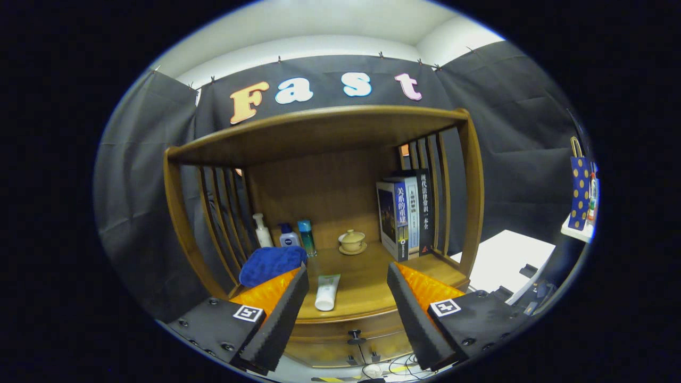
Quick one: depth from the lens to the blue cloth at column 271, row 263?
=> 43.0 cm
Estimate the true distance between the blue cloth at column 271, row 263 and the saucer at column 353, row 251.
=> 26.8 cm
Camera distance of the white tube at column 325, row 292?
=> 33.0 cm
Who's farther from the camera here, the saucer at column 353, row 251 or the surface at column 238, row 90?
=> the surface at column 238, row 90
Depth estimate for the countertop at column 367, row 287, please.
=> 36.4 cm
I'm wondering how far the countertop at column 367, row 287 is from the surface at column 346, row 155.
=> 50.3 cm
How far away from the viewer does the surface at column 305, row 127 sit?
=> 30.2 cm
